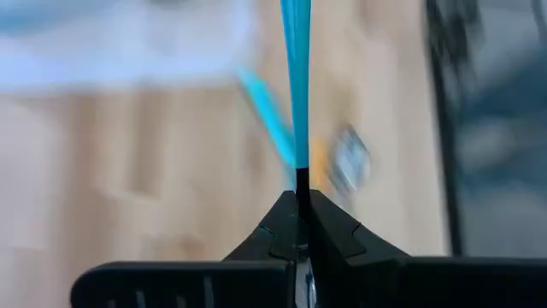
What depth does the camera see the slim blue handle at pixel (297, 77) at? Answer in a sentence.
The depth of the slim blue handle at pixel (297, 77) is 9.2 cm.
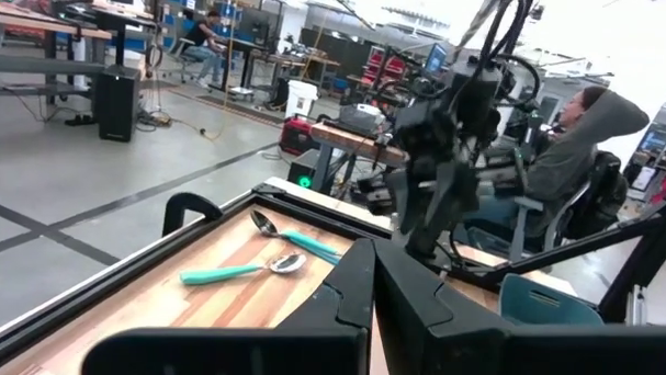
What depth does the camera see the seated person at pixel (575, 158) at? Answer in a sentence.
The depth of the seated person at pixel (575, 158) is 148.0 cm.
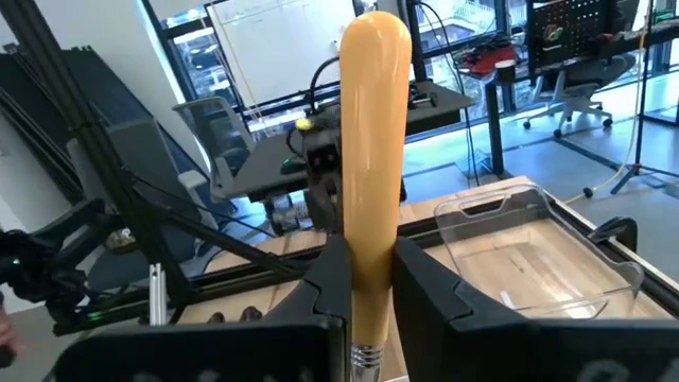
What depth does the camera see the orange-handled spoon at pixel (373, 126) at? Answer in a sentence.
The depth of the orange-handled spoon at pixel (373, 126) is 8.6 cm.
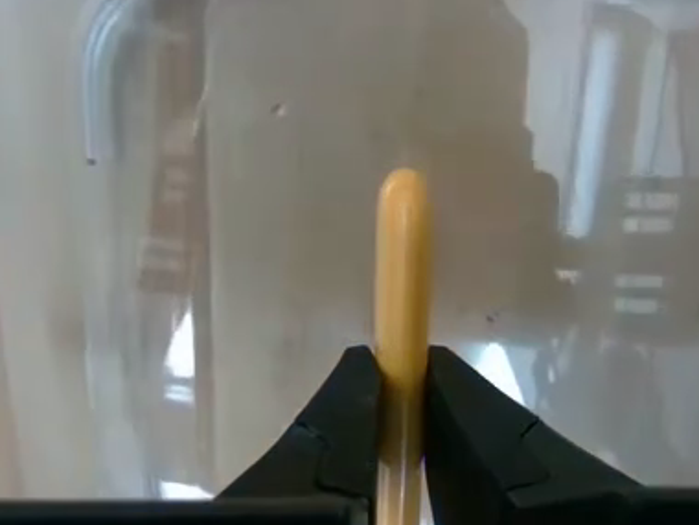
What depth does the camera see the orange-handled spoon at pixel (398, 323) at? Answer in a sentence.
The depth of the orange-handled spoon at pixel (398, 323) is 9.0 cm.
